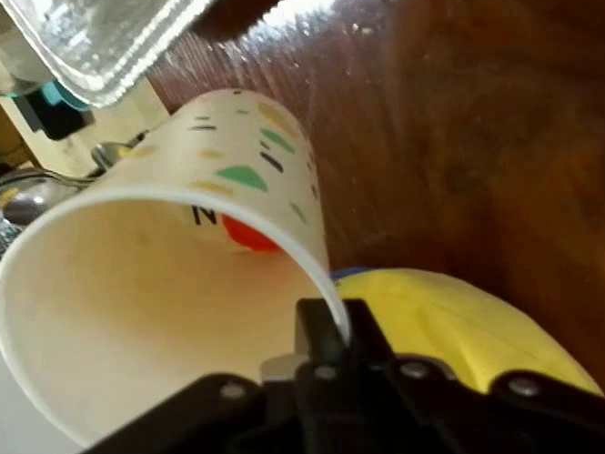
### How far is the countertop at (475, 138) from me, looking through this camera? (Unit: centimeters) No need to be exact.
29 centimetres

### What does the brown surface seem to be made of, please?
It seems to be made of dark, glossy wood.

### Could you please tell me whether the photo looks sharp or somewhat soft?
The photo looks somewhat soft and blurry, especially around the gripper.

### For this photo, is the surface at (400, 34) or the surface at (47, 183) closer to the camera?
the surface at (400, 34)

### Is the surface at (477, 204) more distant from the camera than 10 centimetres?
yep

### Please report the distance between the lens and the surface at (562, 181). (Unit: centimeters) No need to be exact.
28 centimetres

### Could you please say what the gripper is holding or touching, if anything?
The gripper appears to be gripping the rim of a pale paper cup with colourful specks.

